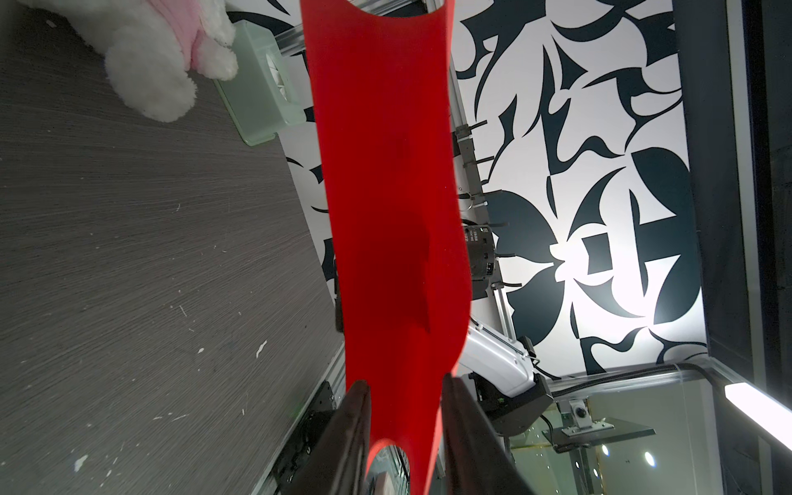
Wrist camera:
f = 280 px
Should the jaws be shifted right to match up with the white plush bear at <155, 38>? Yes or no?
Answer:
no
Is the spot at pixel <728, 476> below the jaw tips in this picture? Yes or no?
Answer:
yes
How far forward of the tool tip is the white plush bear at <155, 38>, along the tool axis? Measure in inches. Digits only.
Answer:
12.4
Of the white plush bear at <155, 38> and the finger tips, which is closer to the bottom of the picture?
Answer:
the finger tips
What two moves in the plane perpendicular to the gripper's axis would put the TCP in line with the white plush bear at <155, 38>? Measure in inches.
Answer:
left: 11.2 and up: 5.4
